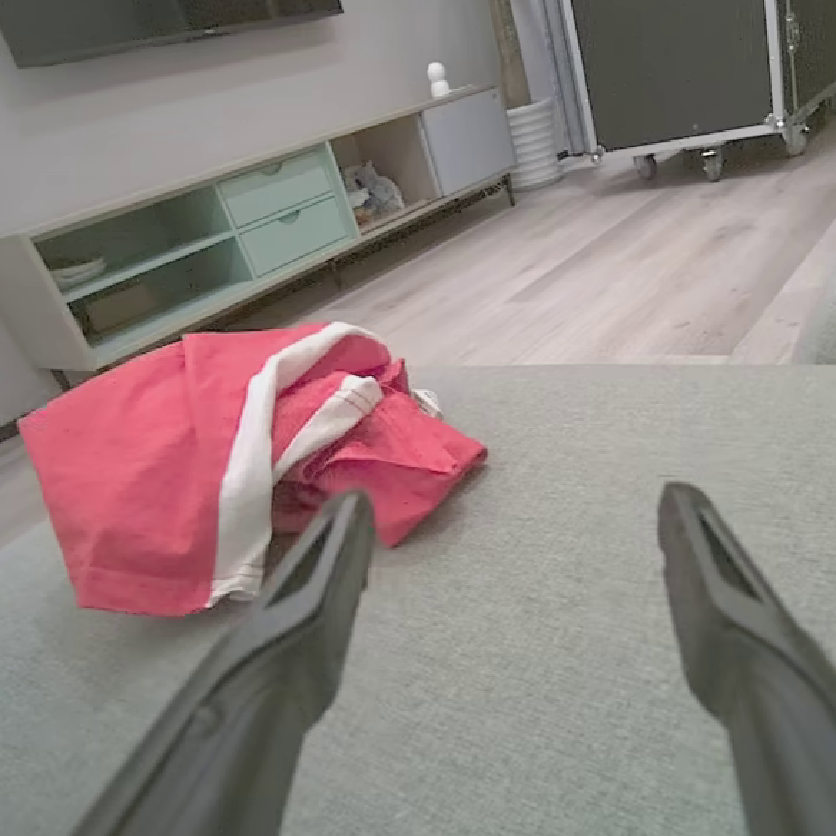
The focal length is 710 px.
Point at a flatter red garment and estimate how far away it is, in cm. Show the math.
Position in the image: (196, 448)
Opposite edges: (54, 526), (416, 394)
Size in pixels = √((416 - 54)² + (526 - 394)²) = 385 px
Physical size ≈ 17.9 cm
Depth = focal length · physical size / size in pixels = 710 · 17.9 / 385 = 33.0 cm
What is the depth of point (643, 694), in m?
0.215
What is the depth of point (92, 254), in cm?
201.1
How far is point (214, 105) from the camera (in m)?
2.301
